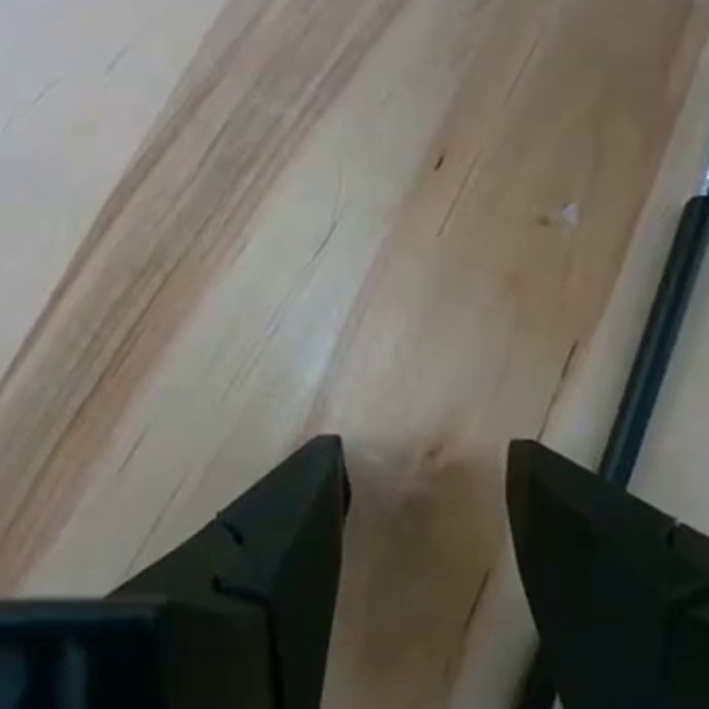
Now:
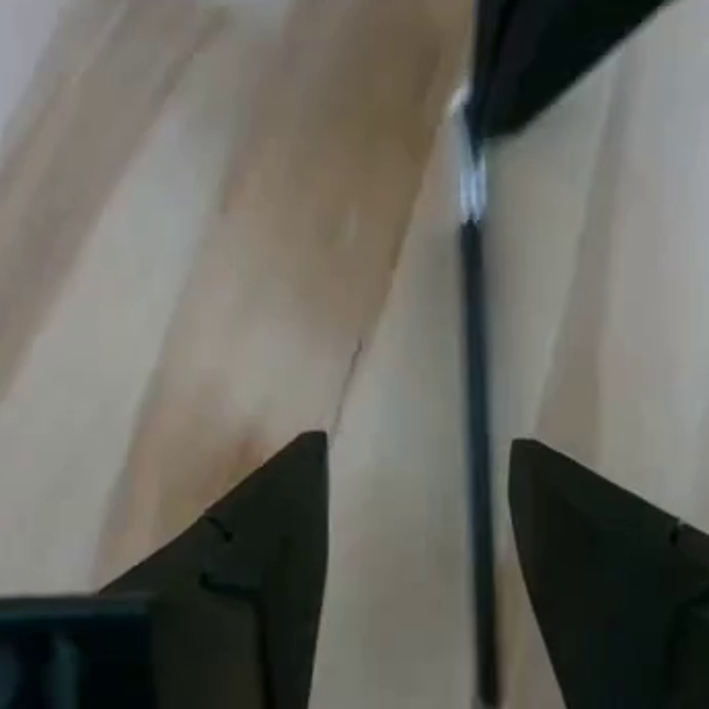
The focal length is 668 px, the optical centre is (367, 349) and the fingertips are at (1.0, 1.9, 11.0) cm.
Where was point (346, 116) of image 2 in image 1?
[579, 81]
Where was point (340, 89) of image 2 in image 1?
[576, 49]
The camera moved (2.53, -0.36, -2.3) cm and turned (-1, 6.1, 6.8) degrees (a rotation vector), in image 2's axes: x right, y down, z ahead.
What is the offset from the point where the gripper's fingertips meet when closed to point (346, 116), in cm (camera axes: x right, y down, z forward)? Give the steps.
Match in image 1: (579, 81)
Lens distortion: small
With the camera's turn undone = (579, 81) rotated by (1, -6.1, -6.8) degrees = (472, 56)
Shift in x = 472 − 346 = 126 px
Pixels from centre = 472 − 367 = 105 px
Depth = (focal length × move right − pixels from centre × move ahead) / shift = (668 × 2.53 − 105 × (-2.3)) / 126 = (1690.04 − (-241.5)) / 126 = 1931.54 / 126 = 15.3 cm
Right of the camera = (x − centre x) × depth / focal length = (346 − 367) × 15.3 / 668 = -0.5 cm
Down from the camera = (y − centre y) × depth / focal length = (116 − 349) × 15.3 / 668 = -5.3 cm
From the fingertips = (right, down, depth) − fingertips = (-0.5, -5.3, 15.3) − (1.0, 1.9, 11.0) = (-1.5, -7.2, 4.3) cm
Between the fingers? no
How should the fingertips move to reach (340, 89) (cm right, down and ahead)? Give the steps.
Match in image 1: (576, 49)
Lens distortion: small
With the camera's turn undone = (576, 49) rotated by (1, -6.1, -6.8) degrees = (465, 24)
Shift in x = 465 − 340 = 125 px
Pixels from centre = 465 − 367 = 98 px
Depth = (focal length × move right − pixels from centre × move ahead) / shift = (668 × 2.53 − 98 × (-2.3)) / 125 = (1690.04 − (-225.4)) / 125 = 1915.44 / 125 = 15.3 cm
Right of the camera = (x − centre x) × depth / focal length = (340 − 367) × 15.3 / 668 = -0.6 cm
Down from the camera = (y − centre y) × depth / focal length = (89 − 349) × 15.3 / 668 = -6.0 cm
From the fingertips = (right, down, depth) − fingertips = (-0.6, -6.0, 15.3) − (1.0, 1.9, 11.0) = (-1.6, -7.9, 4.3) cm
Between the fingers? no
